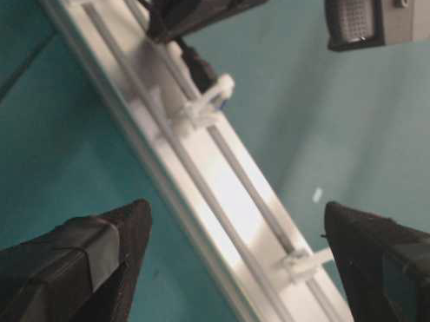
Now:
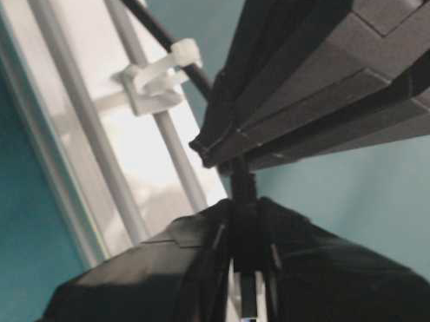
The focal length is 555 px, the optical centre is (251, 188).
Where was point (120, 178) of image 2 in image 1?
[193, 171]
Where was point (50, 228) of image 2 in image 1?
[157, 209]
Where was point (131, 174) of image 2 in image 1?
[199, 168]
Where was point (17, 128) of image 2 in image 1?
[130, 155]
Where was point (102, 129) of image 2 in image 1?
[178, 145]
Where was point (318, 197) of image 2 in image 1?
[326, 177]
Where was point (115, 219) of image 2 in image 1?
[194, 194]
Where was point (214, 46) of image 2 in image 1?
[238, 90]
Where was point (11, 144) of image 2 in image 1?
[128, 164]
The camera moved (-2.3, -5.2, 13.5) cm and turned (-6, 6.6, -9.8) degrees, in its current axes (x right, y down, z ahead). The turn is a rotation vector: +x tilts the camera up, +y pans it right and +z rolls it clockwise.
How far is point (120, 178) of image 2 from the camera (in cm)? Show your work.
In image 1: (193, 171)
Lens distortion: small
Corrected for the turn = (193, 171) rotated by (6, -6.6, 9.8) degrees = (136, 96)
Parallax in y = 96 - 178 = -82 px
Pixels from centre = 96 - 188 = -92 px
Depth = (focal length * move down - pixels from centre * move ahead) / parallax = (555 * (-5.2) - (-92) * 13.5) / (-82) = (-2886 - (-1242)) / (-82) = -1644 / (-82) = 20.0 cm
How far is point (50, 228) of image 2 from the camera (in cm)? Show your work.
In image 1: (157, 209)
Lens distortion: small
Corrected for the turn = (157, 209) rotated by (6, -6.6, 9.8) degrees = (92, 128)
Parallax in y = 128 - 228 = -100 px
Pixels from centre = 128 - 188 = -60 px
Depth = (focal length * move down - pixels from centre * move ahead) / parallax = (555 * (-5.2) - (-60) * 13.5) / (-100) = (-2886 - (-810)) / (-100) = -2076 / (-100) = 20.8 cm
